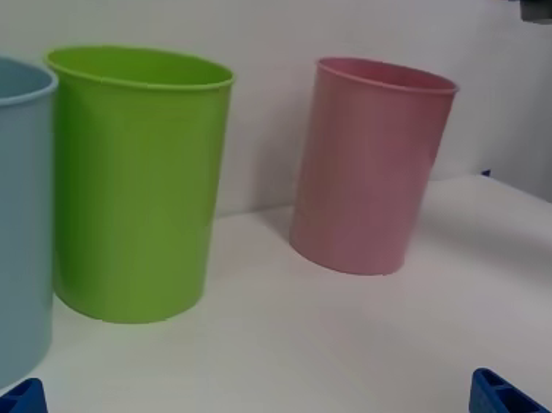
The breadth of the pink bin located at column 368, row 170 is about 13.9 cm.
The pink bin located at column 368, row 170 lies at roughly 58.6 cm from the camera.
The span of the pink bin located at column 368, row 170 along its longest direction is 25.0 cm.
